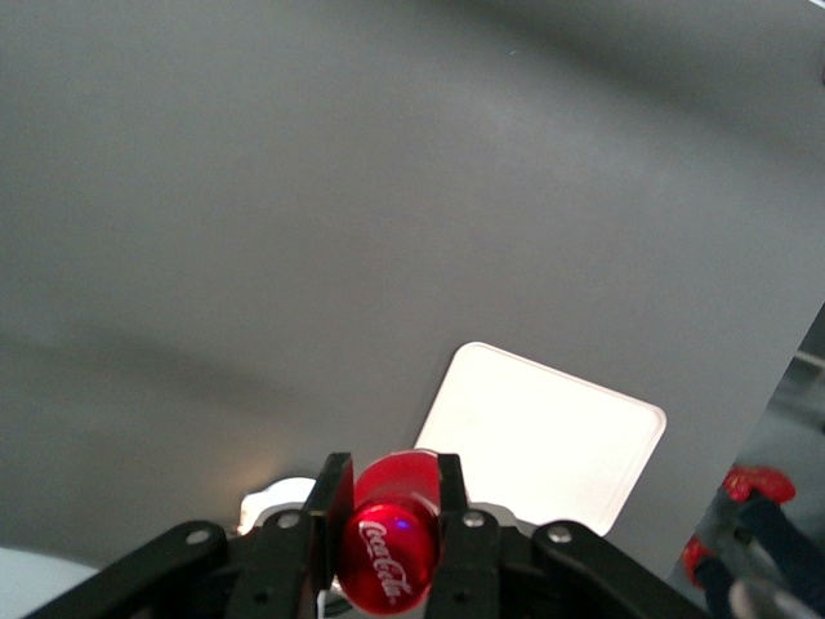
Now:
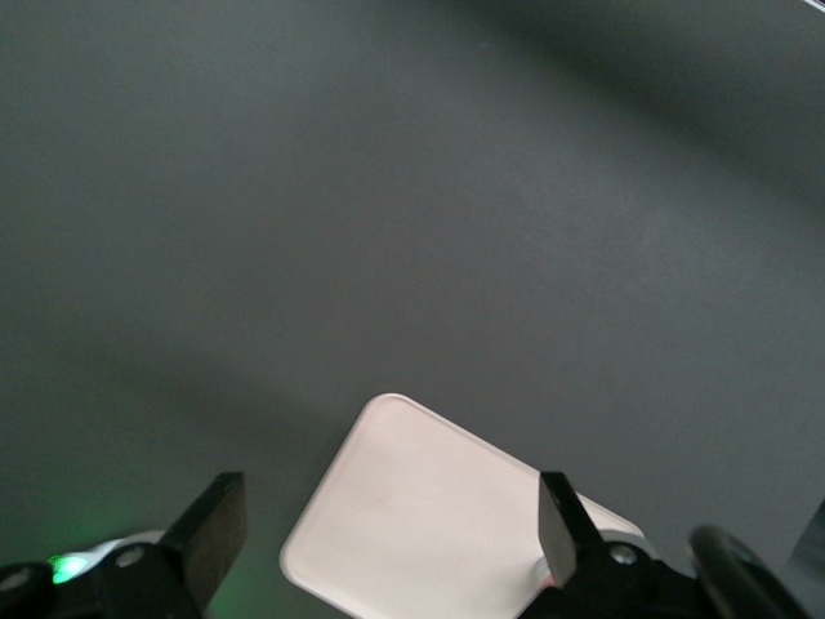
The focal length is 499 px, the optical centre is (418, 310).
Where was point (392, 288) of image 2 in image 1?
[462, 261]
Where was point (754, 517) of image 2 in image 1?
[739, 387]
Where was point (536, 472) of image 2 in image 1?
[583, 380]
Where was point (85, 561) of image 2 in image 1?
[262, 495]
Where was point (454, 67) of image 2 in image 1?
[491, 74]
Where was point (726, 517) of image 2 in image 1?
[719, 390]
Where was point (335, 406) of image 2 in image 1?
[430, 357]
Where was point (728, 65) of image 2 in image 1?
[711, 43]
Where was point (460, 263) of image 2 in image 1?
[513, 235]
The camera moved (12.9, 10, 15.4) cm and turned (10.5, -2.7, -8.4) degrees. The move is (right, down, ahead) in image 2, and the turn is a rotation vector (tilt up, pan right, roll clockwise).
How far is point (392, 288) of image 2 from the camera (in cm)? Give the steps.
Same point in image 1: (462, 261)
Lens distortion: small
Without the rotation = (462, 261) rotated by (-10.5, 2.7, 8.4) degrees = (486, 361)
Parallax in x = 486 - 392 = 94 px
Pixels from centre = 486 - 418 = 68 px
Depth = (focal length · move right - pixels from centre · move ahead) / parallax = (499 · 12.9 - 68 · 15.4) / 94 = (6437.1 - 1047.2) / 94 = 5389.9 / 94 = 57.3 cm
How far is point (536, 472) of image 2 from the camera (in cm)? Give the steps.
Same point in image 1: (583, 380)
Lens distortion: small
Without the rotation = (583, 380) rotated by (-10.5, 2.7, 8.4) degrees = (599, 506)
Parallax in x = 599 - 536 = 63 px
Pixels from centre = 599 - 418 = 181 px
Depth = (focal length · move right - pixels from centre · move ahead) / parallax = (499 · 12.9 - 181 · 15.4) / 63 = (6437.1 - 2787.4) / 63 = 3649.7 / 63 = 57.9 cm
